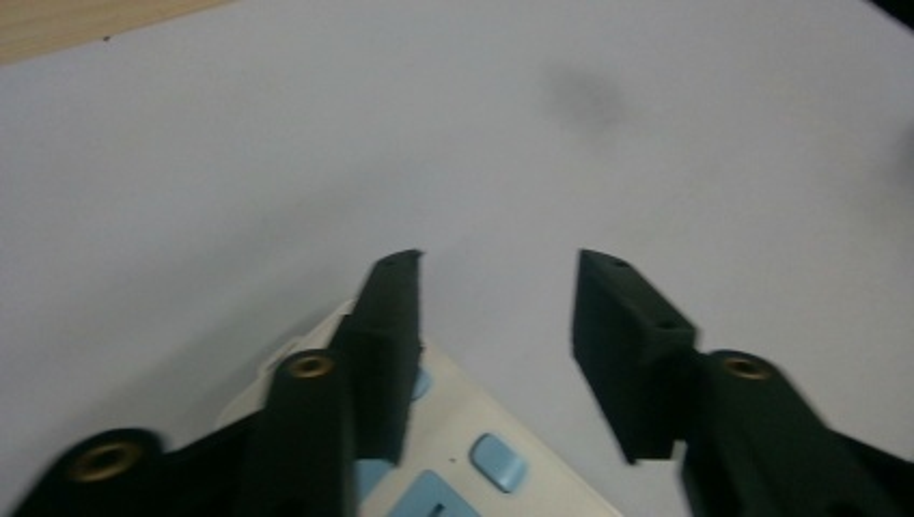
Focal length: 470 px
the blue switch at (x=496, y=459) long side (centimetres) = 1.9
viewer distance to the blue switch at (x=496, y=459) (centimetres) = 15.5
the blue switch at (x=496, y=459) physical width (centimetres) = 1.3
